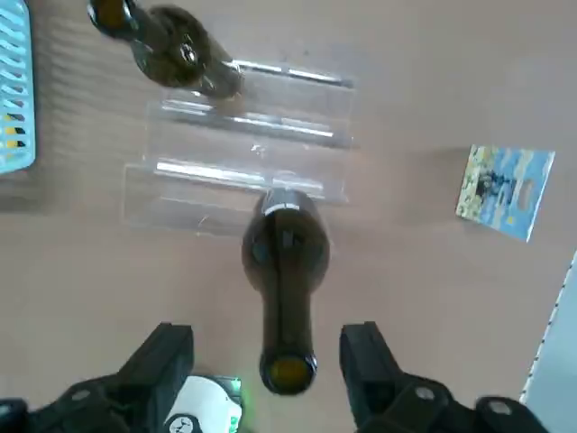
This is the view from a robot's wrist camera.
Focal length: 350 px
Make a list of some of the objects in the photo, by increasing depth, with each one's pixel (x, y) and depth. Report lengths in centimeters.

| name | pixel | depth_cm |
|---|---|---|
| brown glass bottle | [168, 44] | 28.4 |
| light blue plastic basket | [17, 121] | 51.0 |

